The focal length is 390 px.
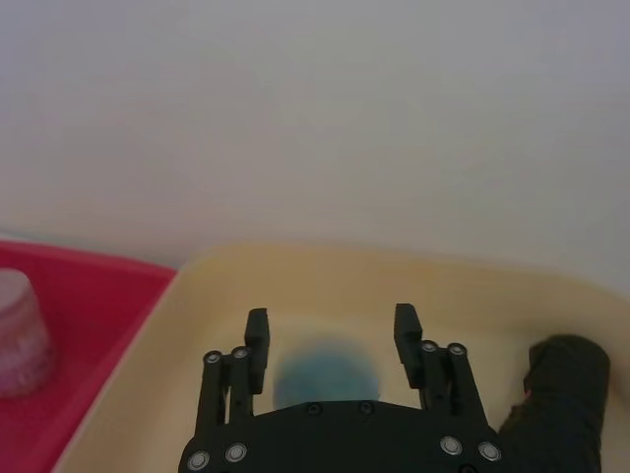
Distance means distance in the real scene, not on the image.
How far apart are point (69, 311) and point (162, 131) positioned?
0.17 meters

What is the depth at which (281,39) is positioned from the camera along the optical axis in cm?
27.3

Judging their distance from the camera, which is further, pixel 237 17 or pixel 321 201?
pixel 321 201

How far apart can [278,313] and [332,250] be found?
0.08 m

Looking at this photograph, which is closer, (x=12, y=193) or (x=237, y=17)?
(x=237, y=17)

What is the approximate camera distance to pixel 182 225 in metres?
0.39

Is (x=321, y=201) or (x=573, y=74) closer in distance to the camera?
(x=573, y=74)

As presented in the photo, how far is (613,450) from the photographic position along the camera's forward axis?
0.852 feet

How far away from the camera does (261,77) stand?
0.29 m

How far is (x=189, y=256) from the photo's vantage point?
1.356 feet

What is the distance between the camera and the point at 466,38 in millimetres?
259

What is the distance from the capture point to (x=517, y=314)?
0.33m

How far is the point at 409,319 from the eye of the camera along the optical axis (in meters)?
0.16

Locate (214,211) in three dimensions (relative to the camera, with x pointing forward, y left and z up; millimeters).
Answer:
(369, 98, 24)

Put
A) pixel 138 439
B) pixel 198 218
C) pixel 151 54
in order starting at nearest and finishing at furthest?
pixel 138 439, pixel 151 54, pixel 198 218

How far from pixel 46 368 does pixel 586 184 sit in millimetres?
438

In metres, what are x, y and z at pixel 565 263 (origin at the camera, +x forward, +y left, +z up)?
(0.351, -0.228, -0.025)

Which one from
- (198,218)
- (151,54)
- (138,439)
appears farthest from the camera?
(198,218)

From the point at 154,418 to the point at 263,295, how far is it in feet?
0.43

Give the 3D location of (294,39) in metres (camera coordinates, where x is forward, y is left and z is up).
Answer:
(0.272, 0.015, 0.139)

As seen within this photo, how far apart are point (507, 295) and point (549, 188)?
0.305 ft

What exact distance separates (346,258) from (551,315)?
174 millimetres

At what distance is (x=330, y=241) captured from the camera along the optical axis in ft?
1.20
